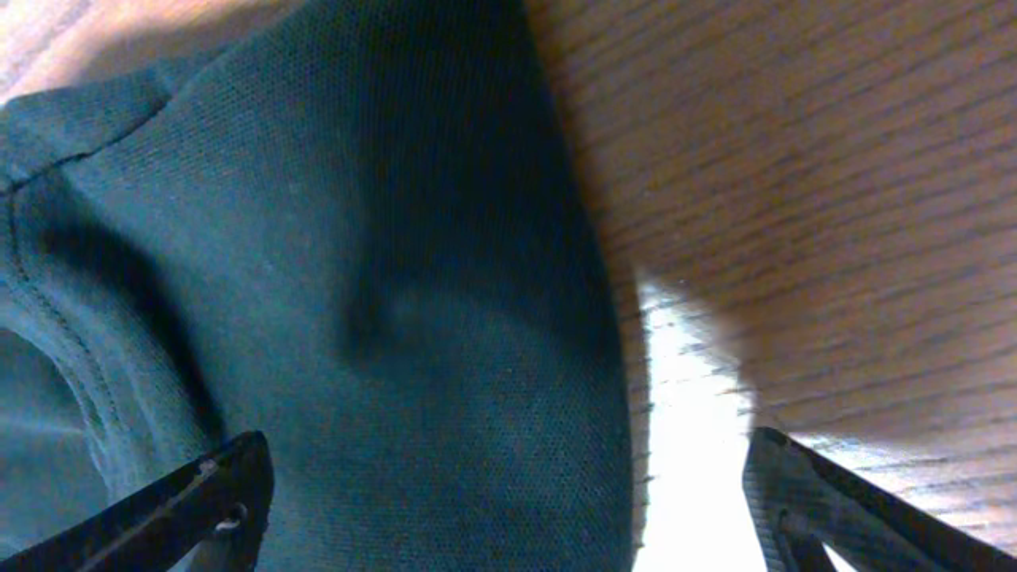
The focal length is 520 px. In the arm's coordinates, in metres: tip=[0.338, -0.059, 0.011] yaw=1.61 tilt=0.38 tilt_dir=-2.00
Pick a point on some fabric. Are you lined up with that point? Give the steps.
Fabric: pixel (302, 269)
Spot straight below the gripper: (528, 429)
Error right in the picture ≈ -0.054 m
Error up in the picture ≈ 0.030 m
Picture right, in the arm's axes = (cos(yaw), sin(yaw)) = (cos(1.61), sin(1.61)) = (-0.039, 0.999)
Picture up, in the arm's axes = (-sin(yaw), cos(yaw)) = (-0.999, -0.039)
Move = error right × picture right + error up × picture up = -0.054 × (-0.039, 0.999) + 0.030 × (-0.999, -0.039) = (-0.028, -0.055) m
Target = tip + move = (0.338, -0.059) + (-0.028, -0.055) = (0.310, -0.114) m
Distance to move = √((-0.028)² + (-0.055)²) = 0.062 m
Lined up (within 0.02 m)? 0.062 ≥ 0.02, so no
